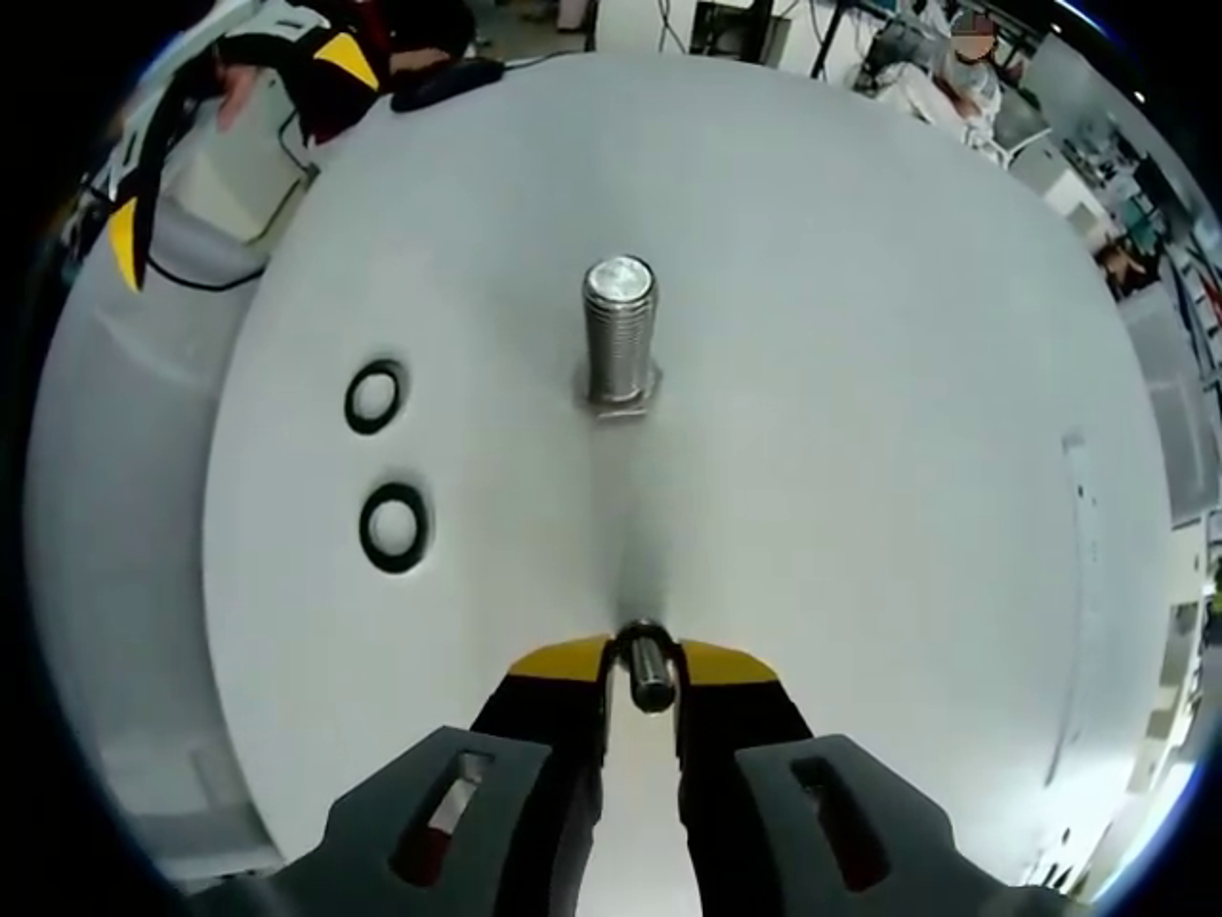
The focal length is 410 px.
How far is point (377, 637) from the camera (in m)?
0.129
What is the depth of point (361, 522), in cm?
14.0
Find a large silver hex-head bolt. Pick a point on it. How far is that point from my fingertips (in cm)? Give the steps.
Where the fingertips would meet: at (639, 650), depth ≈ 12.5 cm
Large silver hex-head bolt: at (621, 377), depth ≈ 12.7 cm
Forward = object depth - fingertip depth = 12.7 - 12.5 = 0.2 cm
Right of the fingertips ≈ -0.6 cm
Down from the fingertips ≈ -9.0 cm
Distance = √(forward² + right² + down²) = √(0.2² + (-0.6)² + (-9.0)²) = 9.0 cm
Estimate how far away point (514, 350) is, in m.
0.160
